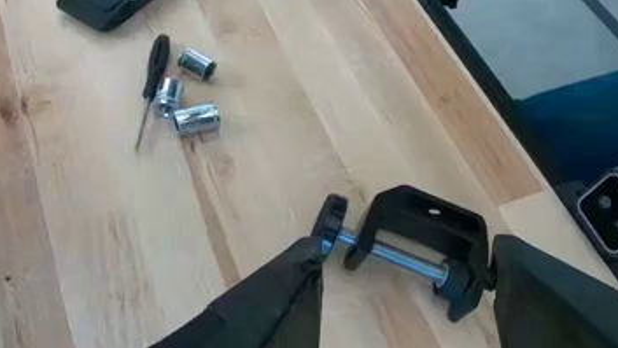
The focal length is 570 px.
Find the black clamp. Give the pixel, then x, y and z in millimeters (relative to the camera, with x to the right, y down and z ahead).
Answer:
(403,243), at (59, 43, 347)

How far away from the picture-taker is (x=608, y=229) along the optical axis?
0.355 metres

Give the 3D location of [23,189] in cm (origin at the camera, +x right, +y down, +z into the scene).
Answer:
(-15.8, 0.9, 33.1)

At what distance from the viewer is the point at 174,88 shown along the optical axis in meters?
0.374

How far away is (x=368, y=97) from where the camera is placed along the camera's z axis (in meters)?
0.414

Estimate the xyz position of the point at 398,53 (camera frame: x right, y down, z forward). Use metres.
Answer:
(0.072, -0.096, 0.446)

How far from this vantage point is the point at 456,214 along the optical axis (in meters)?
0.337

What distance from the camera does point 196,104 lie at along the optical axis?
1.259 ft

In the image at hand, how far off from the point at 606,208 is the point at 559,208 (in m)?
0.036

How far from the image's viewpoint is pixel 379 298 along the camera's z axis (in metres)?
0.328

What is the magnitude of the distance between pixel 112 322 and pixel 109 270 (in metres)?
0.029

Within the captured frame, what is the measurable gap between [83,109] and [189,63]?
0.073 m

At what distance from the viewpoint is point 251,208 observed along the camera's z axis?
347 mm

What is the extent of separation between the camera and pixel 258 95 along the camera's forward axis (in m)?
0.397

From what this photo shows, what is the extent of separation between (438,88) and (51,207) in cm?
27.7

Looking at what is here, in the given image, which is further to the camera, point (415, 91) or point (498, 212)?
point (415, 91)

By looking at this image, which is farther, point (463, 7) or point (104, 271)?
point (463, 7)

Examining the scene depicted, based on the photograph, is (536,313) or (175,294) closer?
(536,313)
